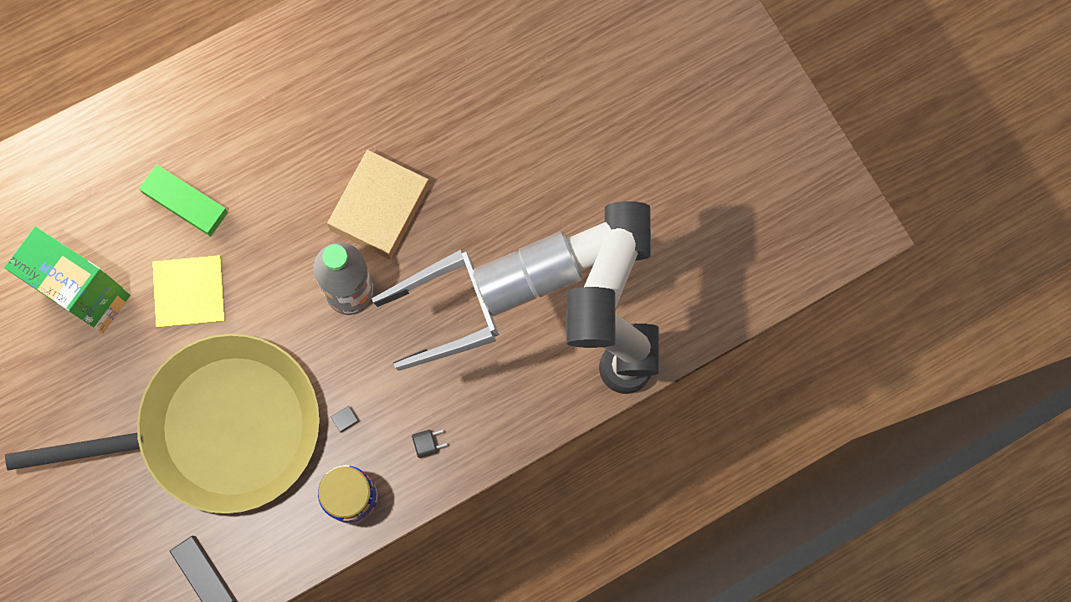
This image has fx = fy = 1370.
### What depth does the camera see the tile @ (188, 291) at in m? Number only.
1.90

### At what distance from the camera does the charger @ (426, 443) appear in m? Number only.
1.86

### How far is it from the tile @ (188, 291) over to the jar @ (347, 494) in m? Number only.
0.38

